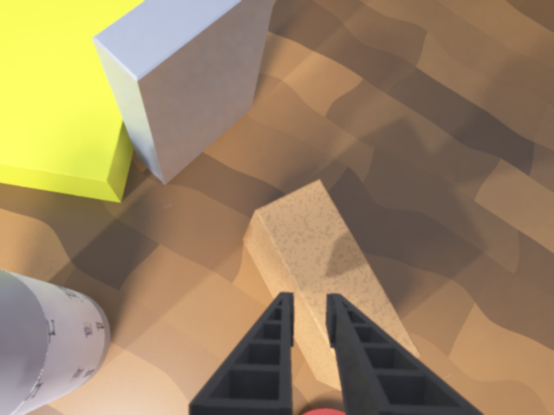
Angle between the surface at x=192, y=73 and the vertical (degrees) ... 0
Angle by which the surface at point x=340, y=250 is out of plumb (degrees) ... 90
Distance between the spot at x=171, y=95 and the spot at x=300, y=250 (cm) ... 8.4
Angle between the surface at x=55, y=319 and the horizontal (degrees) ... 90
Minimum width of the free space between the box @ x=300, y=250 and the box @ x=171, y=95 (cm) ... 5.5
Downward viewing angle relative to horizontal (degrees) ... 72
